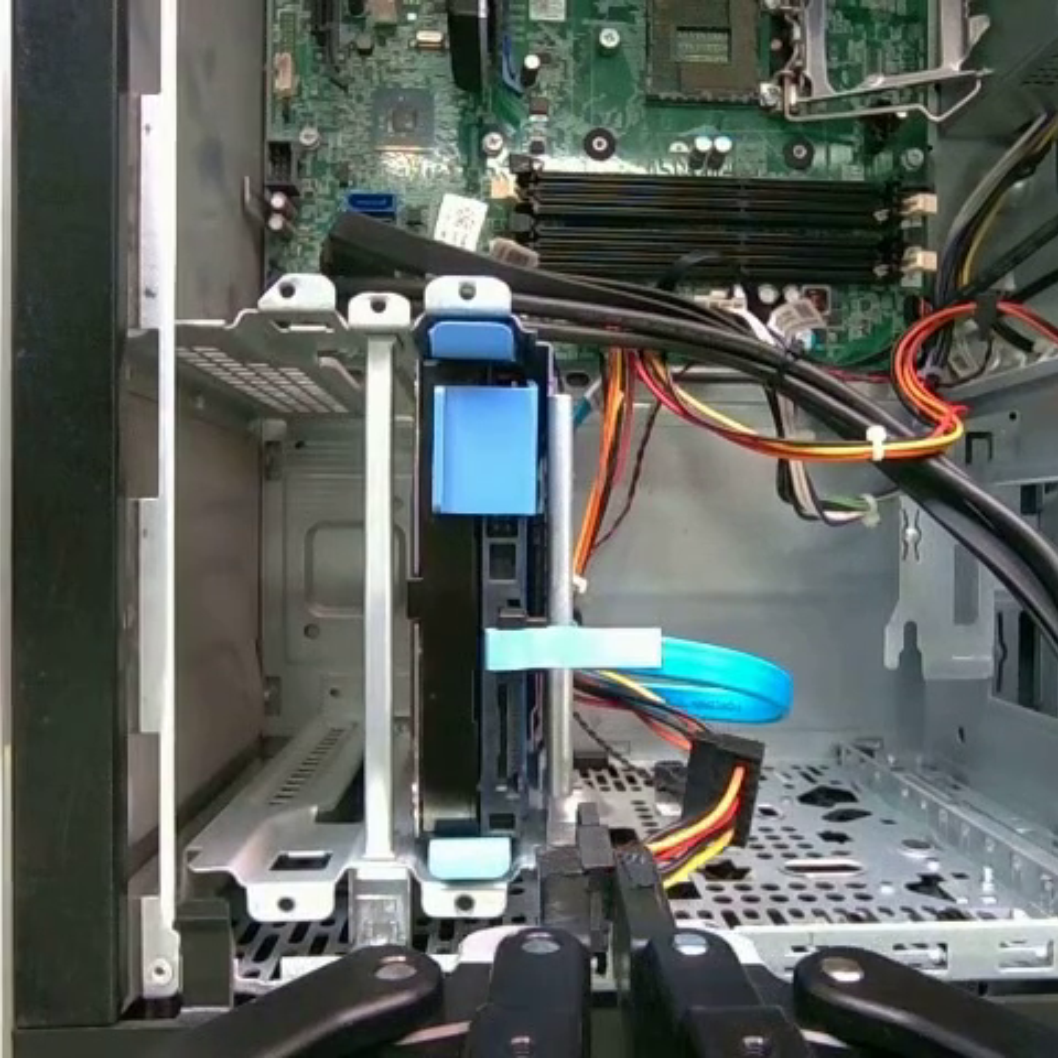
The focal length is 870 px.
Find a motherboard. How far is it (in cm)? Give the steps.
Location: (607, 137)
Edges: (267, 158), (921, 188)
Apparent size = √((921 - 267)² + (188 - 158)²) = 655 px
Actual size ≈ 23.7 cm
Distance = focal length · actual size / apparent size = 870 · 23.7 / 655 = 31.5 cm
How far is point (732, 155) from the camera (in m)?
0.321
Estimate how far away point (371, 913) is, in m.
0.177
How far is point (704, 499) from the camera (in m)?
0.341
